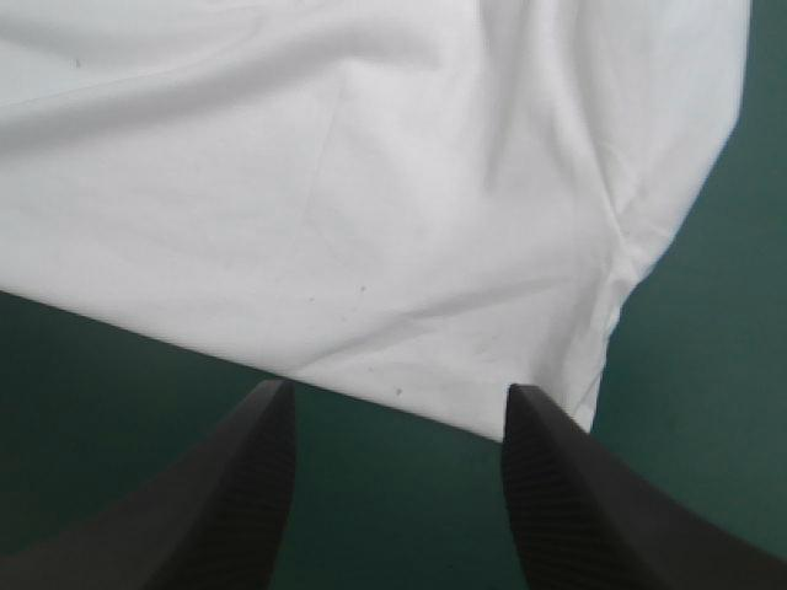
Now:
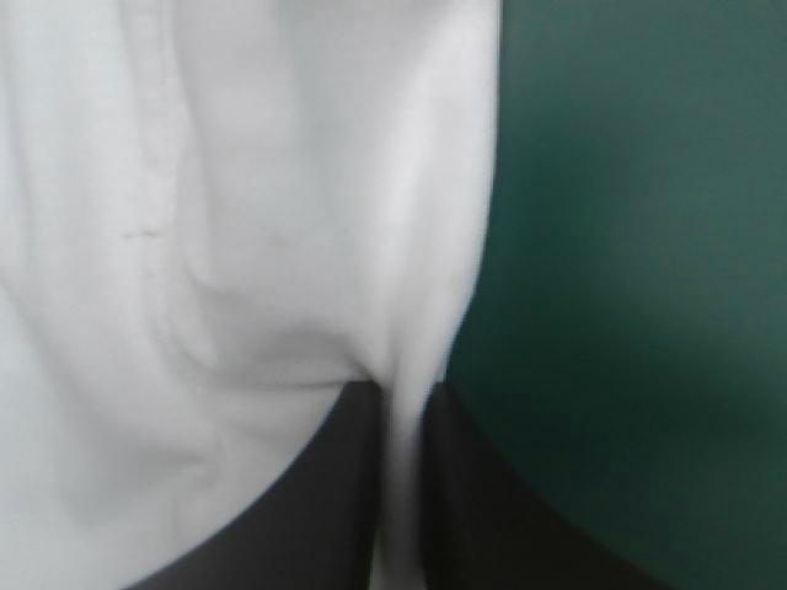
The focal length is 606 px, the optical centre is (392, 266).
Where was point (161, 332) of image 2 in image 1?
[557, 56]
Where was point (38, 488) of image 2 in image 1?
[463, 144]
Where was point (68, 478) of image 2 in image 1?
[482, 139]
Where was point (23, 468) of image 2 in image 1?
[457, 132]
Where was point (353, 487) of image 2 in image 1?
on the gripper
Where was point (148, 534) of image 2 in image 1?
[525, 170]
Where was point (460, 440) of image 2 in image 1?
on the gripper
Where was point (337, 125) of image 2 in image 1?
out of view
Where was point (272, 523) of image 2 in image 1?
on the gripper
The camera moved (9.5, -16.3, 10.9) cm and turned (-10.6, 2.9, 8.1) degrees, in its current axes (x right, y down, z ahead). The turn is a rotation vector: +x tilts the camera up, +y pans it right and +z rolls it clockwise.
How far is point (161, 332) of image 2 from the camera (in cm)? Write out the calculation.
Same point in image 1: (557, 56)
Lens distortion: small
Corrected for the turn = (557, 56) rotated by (10.6, -2.9, -8.1) degrees = (496, -98)
Shift in y = -98 - 332 = -430 px
Pixels from centre = -98 - 266 = -364 px
Depth = (focal length × move down - pixels from centre × move ahead) / shift = (606 × (-16.3) - (-364) × 10.9) / (-430) = (-9877.8 - (-3967.6)) / (-430) = -5910.2 / (-430) = 13.7 cm
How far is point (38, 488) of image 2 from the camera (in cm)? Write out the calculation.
Same point in image 1: (463, 144)
Lens distortion: small
Corrected for the turn = (463, 144) rotated by (10.6, -2.9, -8.1) degrees = (408, 15)
Shift in y = 15 - 488 = -473 px
Pixels from centre = 15 - 266 = -251 px
Depth = (focal length × move down - pixels from centre × move ahead) / shift = (606 × (-16.3) - (-251) × 10.9) / (-473) = (-9877.8 - (-2735.9)) / (-473) = -7141.9 / (-473) = 15.1 cm
